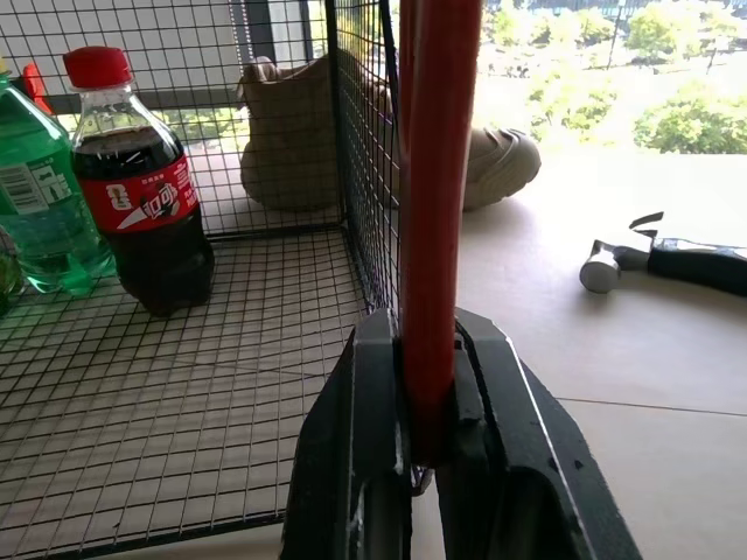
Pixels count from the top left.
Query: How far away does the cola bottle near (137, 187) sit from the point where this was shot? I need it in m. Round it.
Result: 0.25
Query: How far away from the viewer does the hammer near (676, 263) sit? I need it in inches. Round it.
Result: 13
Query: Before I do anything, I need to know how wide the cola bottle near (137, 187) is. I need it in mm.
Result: 58
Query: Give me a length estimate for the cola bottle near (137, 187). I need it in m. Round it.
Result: 0.16
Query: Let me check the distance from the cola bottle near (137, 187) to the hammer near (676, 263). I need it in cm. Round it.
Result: 35
